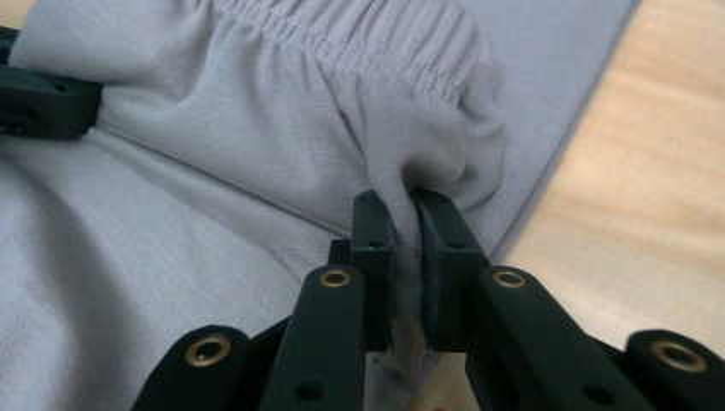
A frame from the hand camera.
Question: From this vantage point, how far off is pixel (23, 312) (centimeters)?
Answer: ~9.0 centimeters

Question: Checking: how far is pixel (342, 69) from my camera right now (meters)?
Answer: ~0.118 meters

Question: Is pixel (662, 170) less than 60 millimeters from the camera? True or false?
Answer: false

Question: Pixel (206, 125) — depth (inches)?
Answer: ~4.2 inches

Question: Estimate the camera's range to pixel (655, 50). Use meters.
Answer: ~0.146 meters

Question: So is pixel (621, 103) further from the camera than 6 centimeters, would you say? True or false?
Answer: true

